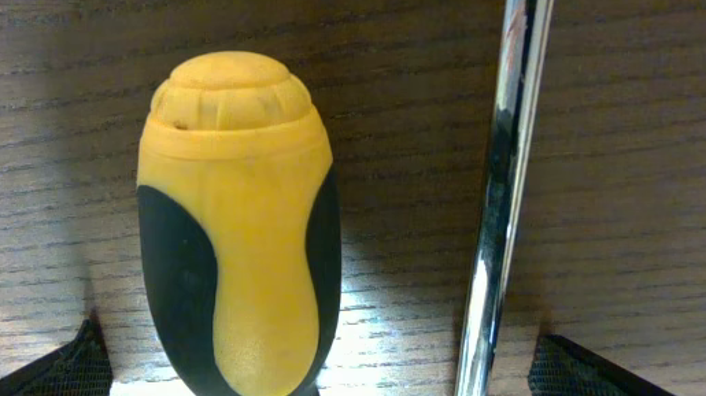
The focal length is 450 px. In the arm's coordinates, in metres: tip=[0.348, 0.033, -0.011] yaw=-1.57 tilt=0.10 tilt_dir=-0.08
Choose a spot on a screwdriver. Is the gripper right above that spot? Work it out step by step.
Screwdriver: pixel (236, 185)
Spot straight below the gripper: (315, 373)
Offset right in the image ~ -0.010 m
Offset up in the image ~ 0.050 m
Image right, in the arm's axes = (cos(yaw), sin(yaw)) = (cos(-1.57), sin(-1.57)) = (0.001, -1.000)
Image up, in the arm's axes = (-sin(yaw), cos(yaw)) = (1.000, 0.001)
Move = offset right * image right + offset up * image up = -0.010 * (0.001, -1.000) + 0.050 * (1.000, 0.001) = (0.050, 0.010) m
Goal = tip + move = (0.348, 0.033) + (0.050, 0.010) = (0.398, 0.043) m
Distance to move = sqrt(0.050**2 + 0.010**2) = 0.051 m
Lined up (within 0.02 m)? 0.051 >= 0.02, so no
